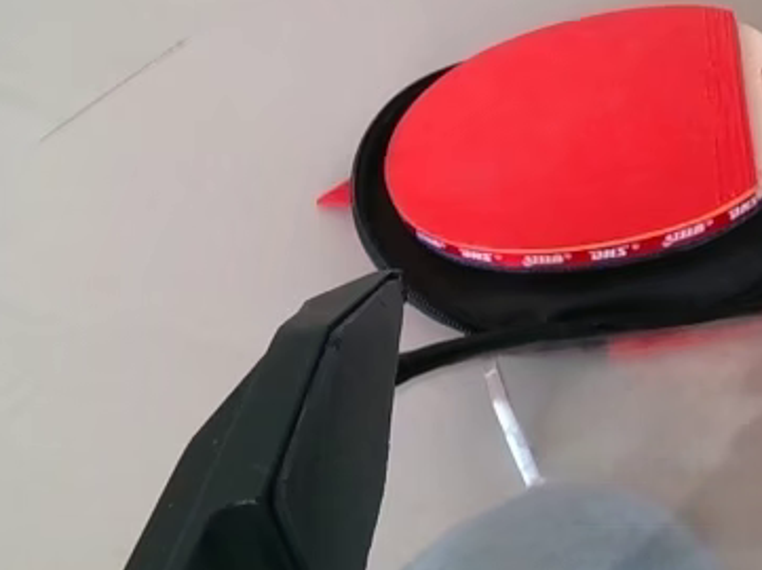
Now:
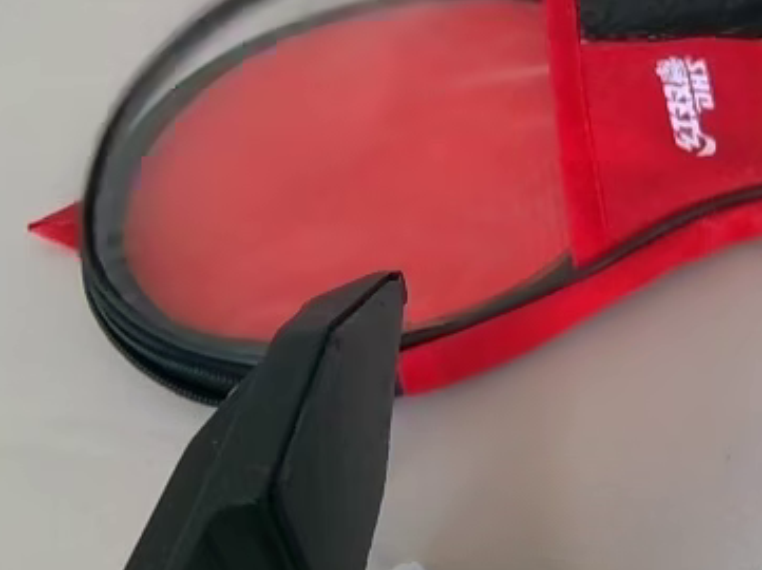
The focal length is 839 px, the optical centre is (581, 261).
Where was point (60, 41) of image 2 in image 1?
[332, 56]
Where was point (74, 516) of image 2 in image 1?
hidden
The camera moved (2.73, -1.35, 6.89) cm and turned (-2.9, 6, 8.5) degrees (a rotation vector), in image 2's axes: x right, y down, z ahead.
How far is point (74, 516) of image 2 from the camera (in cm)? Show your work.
Same point in image 1: hidden, so can't triangulate
Estimated depth ≈ 21.4 cm
